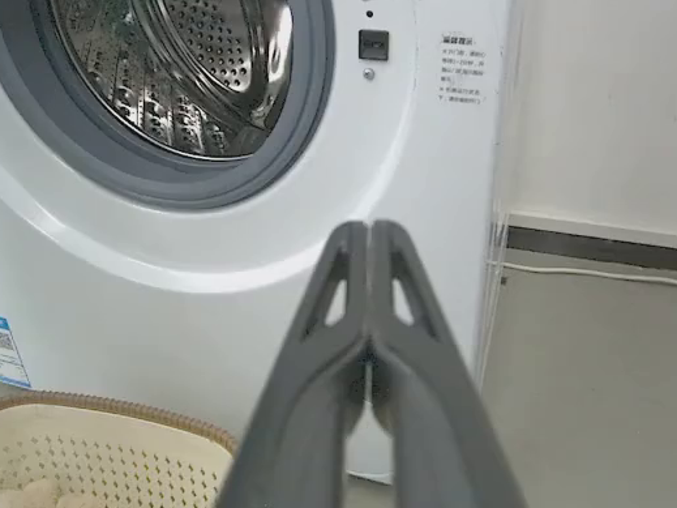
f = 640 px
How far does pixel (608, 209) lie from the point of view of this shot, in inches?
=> That's 39.5in.
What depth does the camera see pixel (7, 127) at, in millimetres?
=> Depth: 620mm.
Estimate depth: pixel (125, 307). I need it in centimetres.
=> The camera is 66.7cm from pixel (125, 307).
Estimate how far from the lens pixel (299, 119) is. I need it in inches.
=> Close to 20.0in.
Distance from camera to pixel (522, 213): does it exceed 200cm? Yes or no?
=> No.
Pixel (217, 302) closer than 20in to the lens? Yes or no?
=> No.
